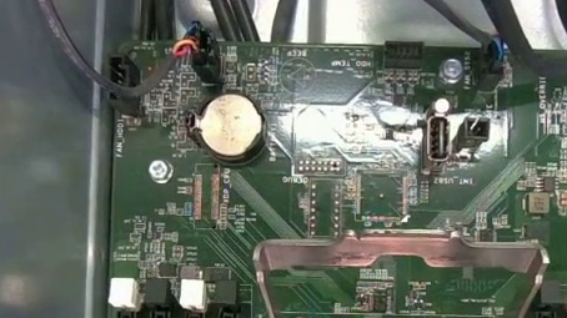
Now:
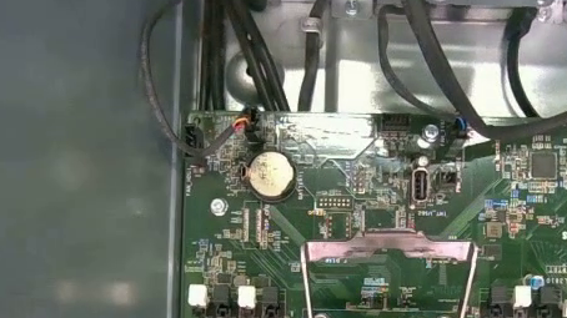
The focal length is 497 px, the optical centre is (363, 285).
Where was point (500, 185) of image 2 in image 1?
[545, 142]
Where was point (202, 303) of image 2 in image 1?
[130, 304]
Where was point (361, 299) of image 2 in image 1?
[356, 299]
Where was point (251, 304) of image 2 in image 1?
[200, 305]
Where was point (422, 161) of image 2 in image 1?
[441, 105]
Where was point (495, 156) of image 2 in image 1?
[538, 103]
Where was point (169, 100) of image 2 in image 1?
[85, 18]
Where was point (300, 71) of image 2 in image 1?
out of view
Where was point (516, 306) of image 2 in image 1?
out of view
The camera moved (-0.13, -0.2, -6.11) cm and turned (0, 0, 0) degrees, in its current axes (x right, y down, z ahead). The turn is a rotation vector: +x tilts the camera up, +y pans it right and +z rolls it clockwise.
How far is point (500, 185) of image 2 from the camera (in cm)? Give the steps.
Match in image 1: (545, 142)
Lens distortion: small
Without the rotation = (545, 142) rotated by (0, 0, 0) degrees = (545, 142)
Parallax in x = 545 - 500 = 45 px
Pixels from centre = 545 - 363 = 182 px
Depth = (focal length * move right - pixels from centre * move ahead) / parallax = (497 * (-0.13) - 182 * (-6.11)) / 45 = (-64.61 - (-1112.02)) / 45 = 1047.41 / 45 = 23.3 cm
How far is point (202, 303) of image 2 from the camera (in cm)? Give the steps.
Match in image 1: (130, 304)
Lens distortion: small
Without the rotation = (130, 304) rotated by (0, 0, 0) degrees = (130, 304)
Parallax in x = 130 - 202 = -72 px
Pixels from centre = 130 - 363 = -233 px
Depth = (focal length * move right - pixels from centre * move ahead) / parallax = (497 * (-0.13) - (-233) * (-6.11)) / (-72) = (-64.61 - 1423.63) / (-72) = -1488.24 / (-72) = 20.7 cm
